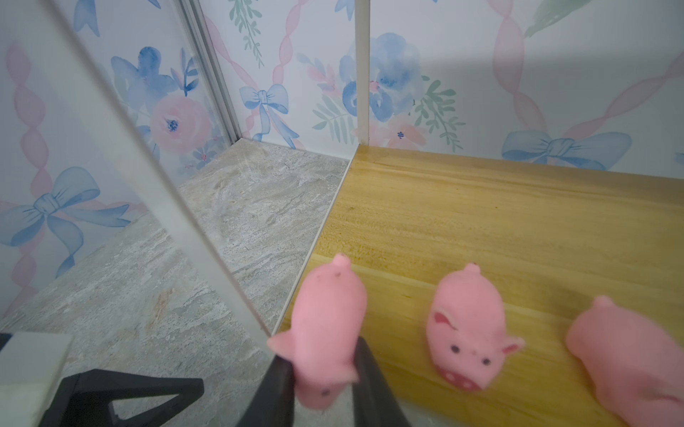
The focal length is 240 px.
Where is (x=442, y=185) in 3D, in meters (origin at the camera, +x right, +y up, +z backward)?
(0.099, 0.022, -0.199)

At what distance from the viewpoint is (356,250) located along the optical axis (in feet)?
0.533

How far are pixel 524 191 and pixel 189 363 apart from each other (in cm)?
37.0

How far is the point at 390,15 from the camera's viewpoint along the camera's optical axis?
369 millimetres

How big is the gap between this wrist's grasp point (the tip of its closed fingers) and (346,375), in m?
0.020

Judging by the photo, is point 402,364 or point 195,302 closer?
point 402,364

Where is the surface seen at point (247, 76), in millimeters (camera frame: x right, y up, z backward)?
(-177, 296, -555)

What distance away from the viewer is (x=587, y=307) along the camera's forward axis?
125 mm

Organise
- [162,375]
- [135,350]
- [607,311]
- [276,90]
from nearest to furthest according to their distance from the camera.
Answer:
[607,311] → [162,375] → [135,350] → [276,90]

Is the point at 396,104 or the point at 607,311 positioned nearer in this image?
the point at 607,311

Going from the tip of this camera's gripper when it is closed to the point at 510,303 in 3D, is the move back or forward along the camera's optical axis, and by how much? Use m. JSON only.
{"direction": "forward", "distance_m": 0.035}

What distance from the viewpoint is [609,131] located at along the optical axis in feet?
1.098

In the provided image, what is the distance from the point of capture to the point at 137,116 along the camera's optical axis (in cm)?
47.8

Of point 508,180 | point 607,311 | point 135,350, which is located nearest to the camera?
point 607,311

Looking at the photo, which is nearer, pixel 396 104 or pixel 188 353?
pixel 188 353

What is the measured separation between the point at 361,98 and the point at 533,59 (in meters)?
0.286

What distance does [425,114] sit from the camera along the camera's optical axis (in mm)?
429

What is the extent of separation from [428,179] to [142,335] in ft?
1.234

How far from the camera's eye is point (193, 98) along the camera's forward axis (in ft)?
1.862

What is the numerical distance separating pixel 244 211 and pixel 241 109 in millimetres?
314

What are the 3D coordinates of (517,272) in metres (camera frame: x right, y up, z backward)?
(0.114, -0.033, -0.141)

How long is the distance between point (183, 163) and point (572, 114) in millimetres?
739

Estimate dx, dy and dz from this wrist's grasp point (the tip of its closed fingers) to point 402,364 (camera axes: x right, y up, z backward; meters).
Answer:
(0.039, -0.018, -0.021)

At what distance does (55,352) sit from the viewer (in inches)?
4.11

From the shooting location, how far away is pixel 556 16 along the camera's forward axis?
0.970 feet

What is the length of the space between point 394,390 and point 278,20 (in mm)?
549

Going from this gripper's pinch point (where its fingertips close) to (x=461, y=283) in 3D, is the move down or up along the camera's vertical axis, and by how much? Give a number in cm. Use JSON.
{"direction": "up", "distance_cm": 1.9}
